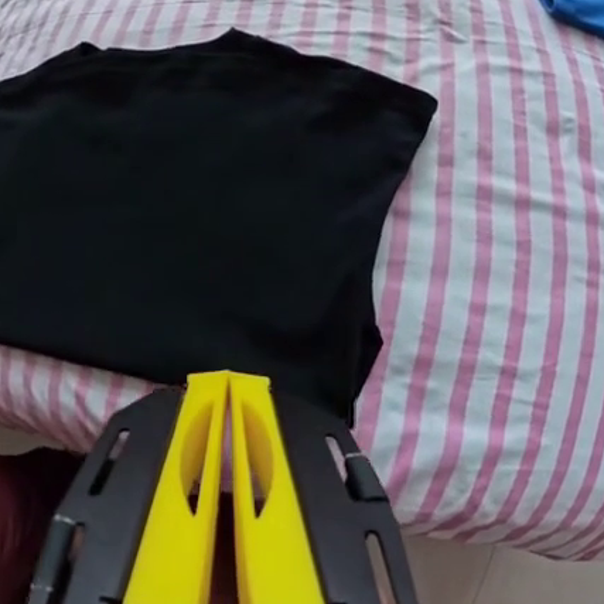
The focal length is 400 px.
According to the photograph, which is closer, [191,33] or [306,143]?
[306,143]

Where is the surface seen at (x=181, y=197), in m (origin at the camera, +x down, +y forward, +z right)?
(-0.103, 0.364, -0.111)

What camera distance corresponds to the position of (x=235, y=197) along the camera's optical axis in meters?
0.36

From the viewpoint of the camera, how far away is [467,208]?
359mm

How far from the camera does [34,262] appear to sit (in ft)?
1.17

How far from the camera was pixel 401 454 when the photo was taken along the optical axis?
32.1 cm

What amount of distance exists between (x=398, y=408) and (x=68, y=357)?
31.1 cm

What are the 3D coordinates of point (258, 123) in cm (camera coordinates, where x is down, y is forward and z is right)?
(-17.6, 37.4, -3.7)

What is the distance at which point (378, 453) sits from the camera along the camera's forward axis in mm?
321

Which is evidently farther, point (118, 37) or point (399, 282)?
point (118, 37)

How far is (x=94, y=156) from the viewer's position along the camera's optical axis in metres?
0.38

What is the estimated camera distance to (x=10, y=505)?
34.4cm

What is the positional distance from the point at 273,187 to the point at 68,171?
8.96 inches

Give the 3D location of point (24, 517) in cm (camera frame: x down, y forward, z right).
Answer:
(25.8, 35.8, -34.2)

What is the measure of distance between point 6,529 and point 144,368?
0.29 metres

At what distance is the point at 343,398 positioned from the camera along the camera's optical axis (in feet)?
1.04

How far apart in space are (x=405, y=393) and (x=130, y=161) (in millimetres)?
347

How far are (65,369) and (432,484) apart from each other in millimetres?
367

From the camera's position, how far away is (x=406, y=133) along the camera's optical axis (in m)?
0.36

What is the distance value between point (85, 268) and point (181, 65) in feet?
0.80
